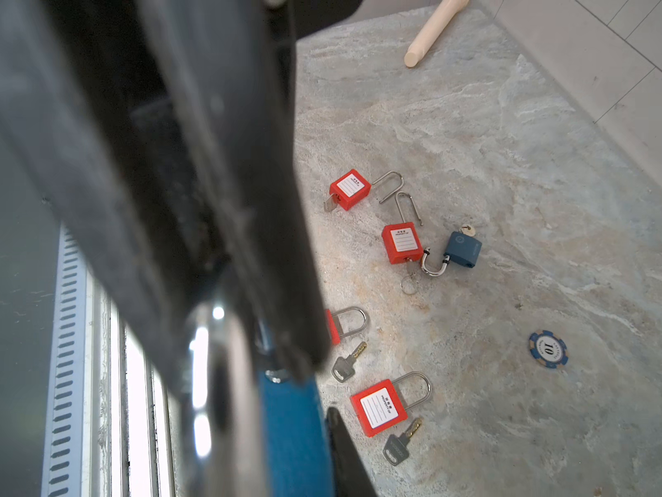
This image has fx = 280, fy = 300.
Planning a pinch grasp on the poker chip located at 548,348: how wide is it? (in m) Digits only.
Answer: 0.042
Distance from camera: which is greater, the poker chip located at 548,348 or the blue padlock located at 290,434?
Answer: poker chip
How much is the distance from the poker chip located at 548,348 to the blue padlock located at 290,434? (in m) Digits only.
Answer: 0.402
